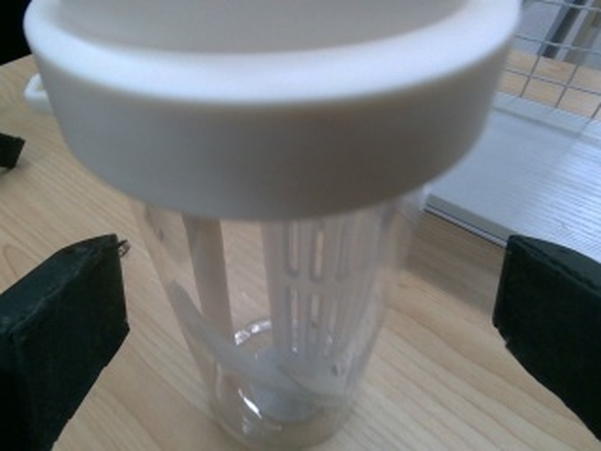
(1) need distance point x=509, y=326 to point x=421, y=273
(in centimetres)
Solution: 14.6
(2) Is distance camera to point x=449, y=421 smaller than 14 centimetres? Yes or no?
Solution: No.
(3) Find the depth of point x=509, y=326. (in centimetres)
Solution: 8.9
